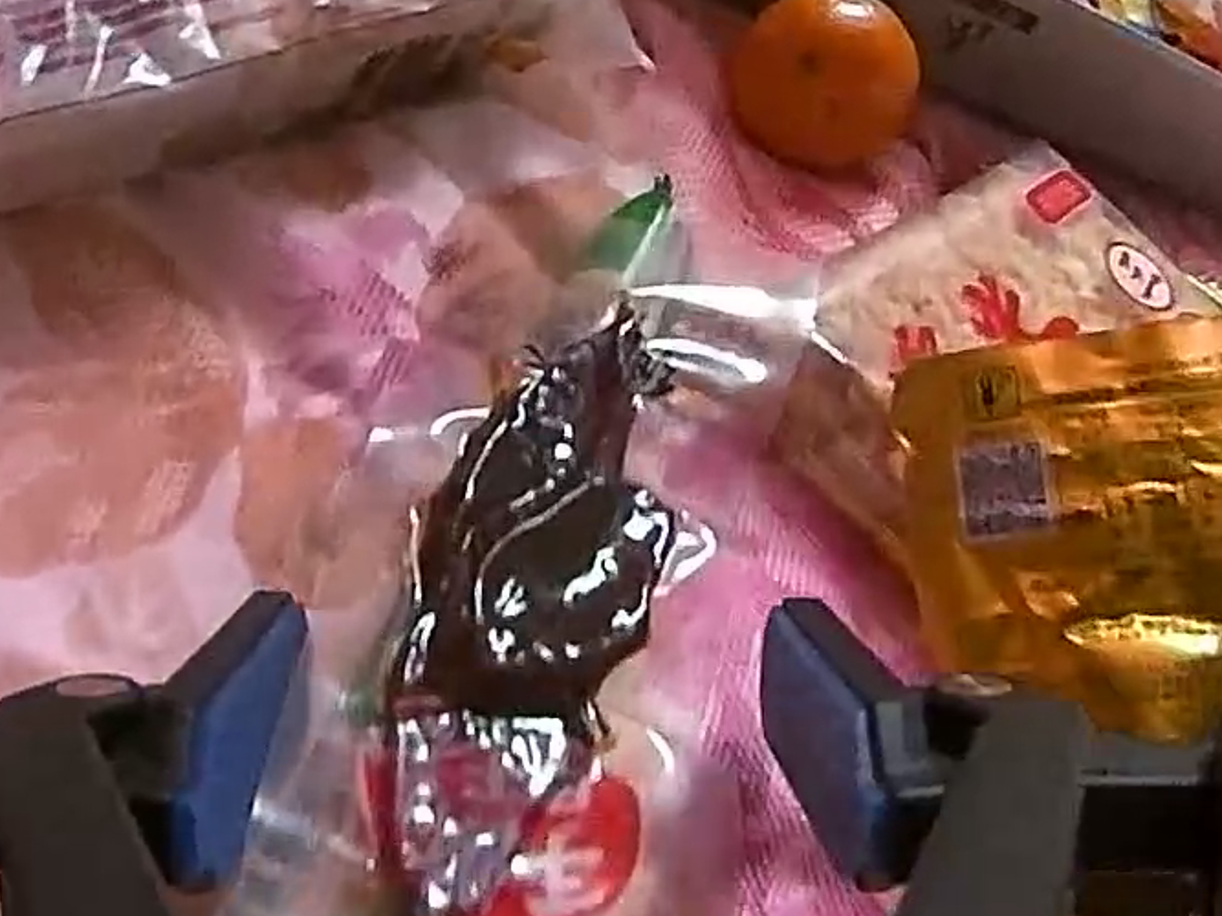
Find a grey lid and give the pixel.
Not found
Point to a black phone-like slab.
Not visible
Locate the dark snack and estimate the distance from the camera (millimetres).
x=532, y=568, 149 mm
